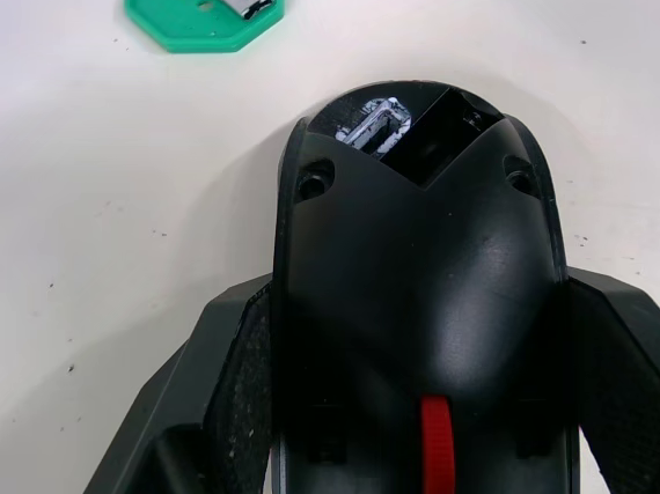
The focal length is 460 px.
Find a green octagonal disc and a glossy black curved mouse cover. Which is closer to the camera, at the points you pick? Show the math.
Green octagonal disc: pixel (183, 16), depth ≈ 13.2 cm
Glossy black curved mouse cover: pixel (420, 274), depth ≈ 8.2 cm
Compare the depths: 8.2 < 13.2
Answer: glossy black curved mouse cover
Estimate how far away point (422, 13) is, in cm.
14.0
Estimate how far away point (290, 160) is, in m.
0.10
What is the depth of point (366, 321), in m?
0.08
